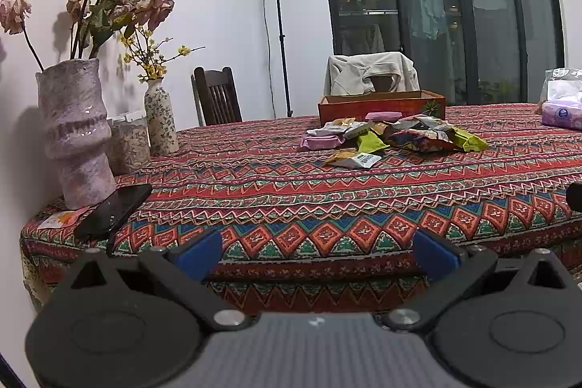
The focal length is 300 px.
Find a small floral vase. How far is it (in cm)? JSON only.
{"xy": [163, 140], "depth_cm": 67.0}
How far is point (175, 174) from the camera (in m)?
0.509
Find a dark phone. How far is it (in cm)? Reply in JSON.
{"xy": [114, 211], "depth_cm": 34.8}
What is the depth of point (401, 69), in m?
1.574
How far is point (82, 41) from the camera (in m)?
0.336
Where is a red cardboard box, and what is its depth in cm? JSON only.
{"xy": [415, 102], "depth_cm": 71.5}
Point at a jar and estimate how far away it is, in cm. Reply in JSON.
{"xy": [128, 152], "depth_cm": 54.8}
